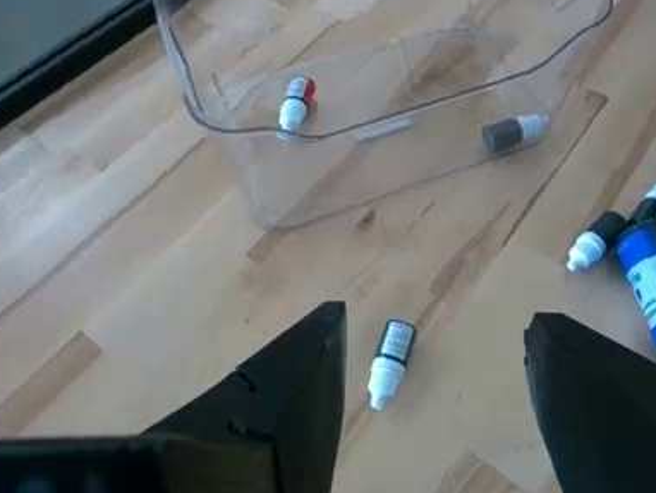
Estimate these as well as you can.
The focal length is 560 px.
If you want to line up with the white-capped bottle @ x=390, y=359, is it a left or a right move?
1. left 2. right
1
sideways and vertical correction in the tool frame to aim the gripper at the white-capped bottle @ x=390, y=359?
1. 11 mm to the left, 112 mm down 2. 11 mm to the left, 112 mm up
1
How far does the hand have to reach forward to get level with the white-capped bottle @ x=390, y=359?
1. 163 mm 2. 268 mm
1
